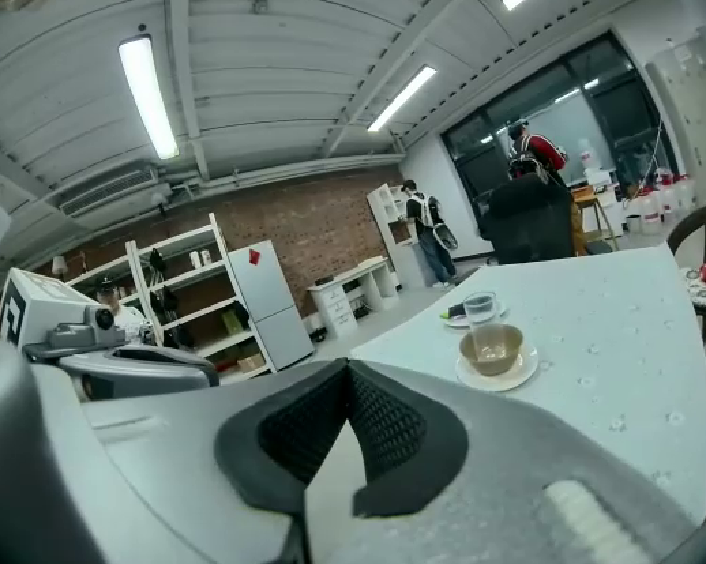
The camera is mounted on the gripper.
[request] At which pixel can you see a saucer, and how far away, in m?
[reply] (526, 371), 0.28 m
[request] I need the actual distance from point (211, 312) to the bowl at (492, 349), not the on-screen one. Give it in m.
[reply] 2.99
